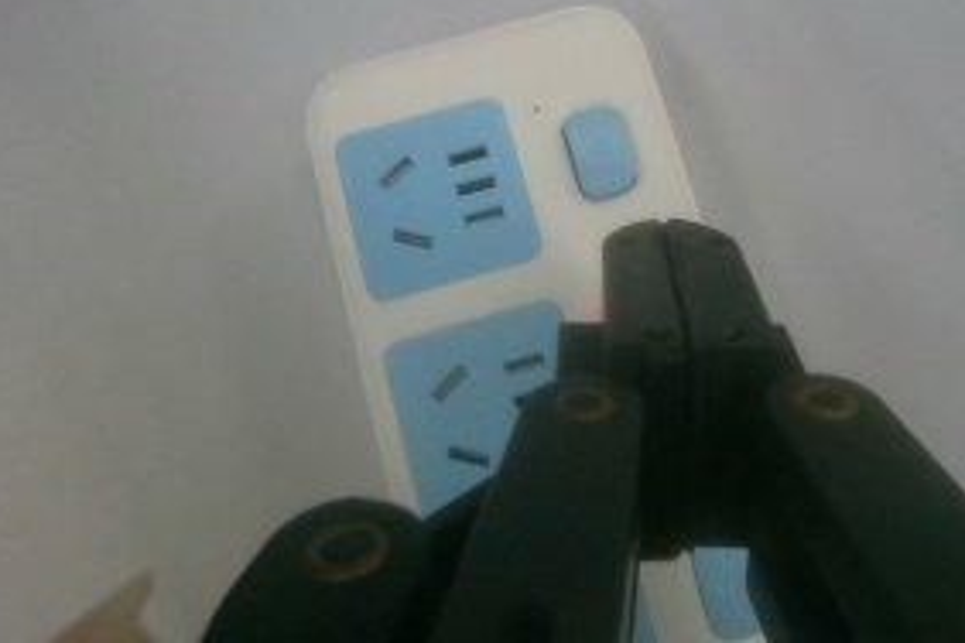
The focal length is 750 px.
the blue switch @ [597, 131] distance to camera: 15.0 cm
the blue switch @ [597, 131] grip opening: 1.2 cm
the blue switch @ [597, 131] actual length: 1.8 cm
